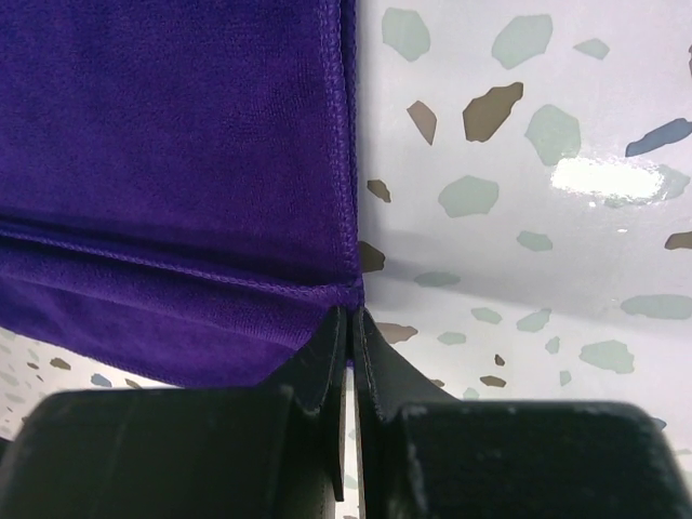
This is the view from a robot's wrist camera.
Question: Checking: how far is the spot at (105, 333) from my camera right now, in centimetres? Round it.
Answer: about 24 centimetres

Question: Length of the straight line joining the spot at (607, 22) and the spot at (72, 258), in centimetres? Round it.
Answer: about 24 centimetres

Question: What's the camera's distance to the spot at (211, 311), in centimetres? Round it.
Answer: about 19 centimetres

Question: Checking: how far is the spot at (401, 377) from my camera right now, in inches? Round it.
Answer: about 3 inches

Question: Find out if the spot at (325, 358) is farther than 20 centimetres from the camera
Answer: no

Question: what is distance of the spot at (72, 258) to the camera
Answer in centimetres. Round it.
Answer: about 21 centimetres

